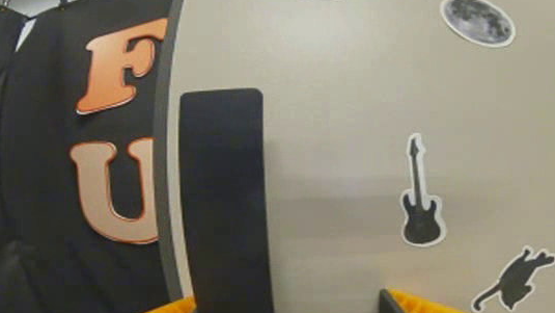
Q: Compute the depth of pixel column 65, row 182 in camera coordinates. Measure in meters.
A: 0.680 meters.
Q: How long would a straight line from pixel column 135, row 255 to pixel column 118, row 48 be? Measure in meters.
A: 0.583 meters.
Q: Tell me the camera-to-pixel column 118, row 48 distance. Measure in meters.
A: 0.678 meters.
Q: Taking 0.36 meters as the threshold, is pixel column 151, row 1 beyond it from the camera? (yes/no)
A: Yes.
